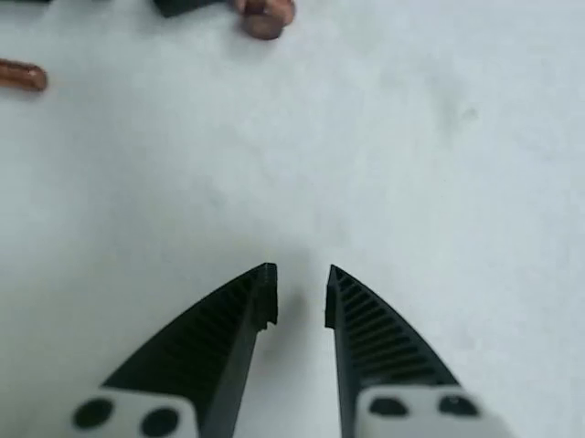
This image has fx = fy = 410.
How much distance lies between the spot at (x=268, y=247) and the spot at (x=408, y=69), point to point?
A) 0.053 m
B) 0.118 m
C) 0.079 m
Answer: C
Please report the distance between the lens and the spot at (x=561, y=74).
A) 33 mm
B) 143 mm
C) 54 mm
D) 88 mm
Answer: B
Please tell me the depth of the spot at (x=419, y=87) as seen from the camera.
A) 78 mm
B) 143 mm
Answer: B
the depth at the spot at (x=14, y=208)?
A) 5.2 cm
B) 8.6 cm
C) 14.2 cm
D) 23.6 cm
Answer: C
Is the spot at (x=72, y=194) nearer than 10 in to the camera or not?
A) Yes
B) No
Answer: A
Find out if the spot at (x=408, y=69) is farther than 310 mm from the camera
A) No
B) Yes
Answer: A
